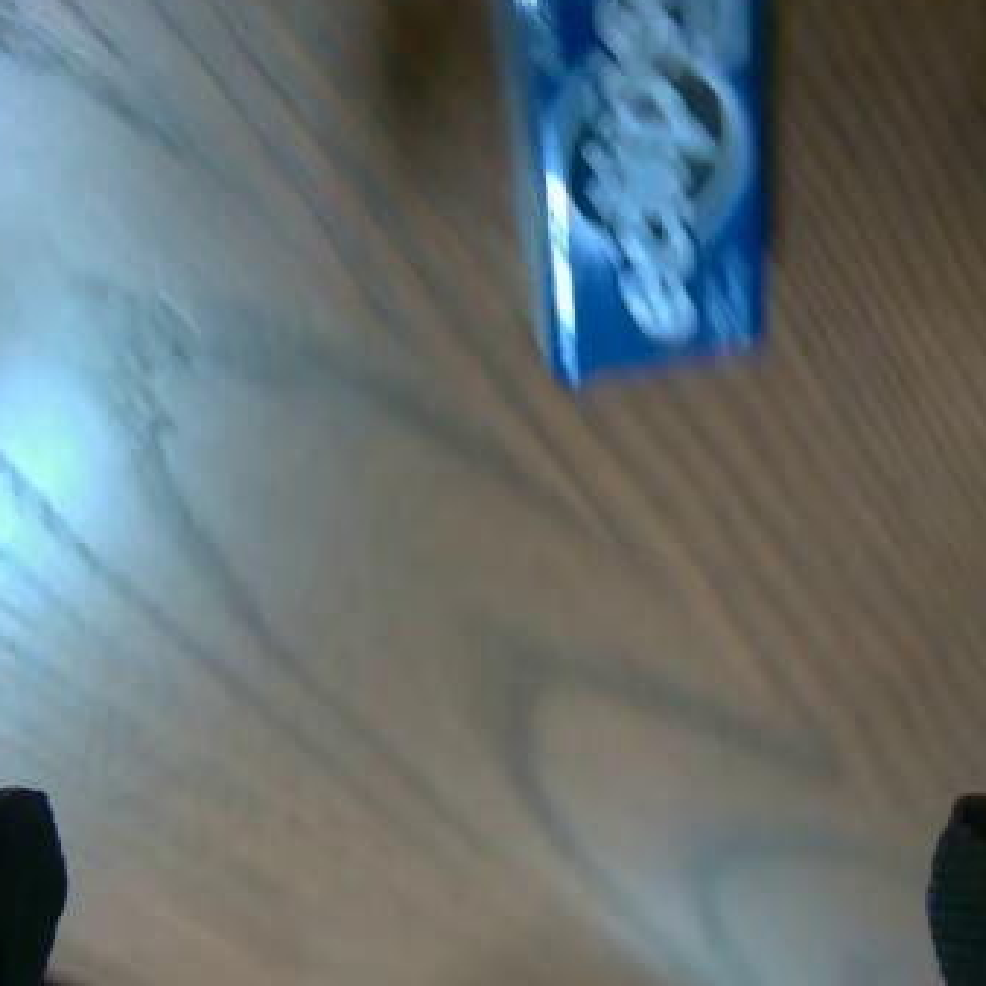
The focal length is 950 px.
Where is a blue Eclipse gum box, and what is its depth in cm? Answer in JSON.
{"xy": [634, 59], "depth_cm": 13.5}
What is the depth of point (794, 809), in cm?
26.8
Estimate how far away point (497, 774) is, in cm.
24.3
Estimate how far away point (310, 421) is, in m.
0.183
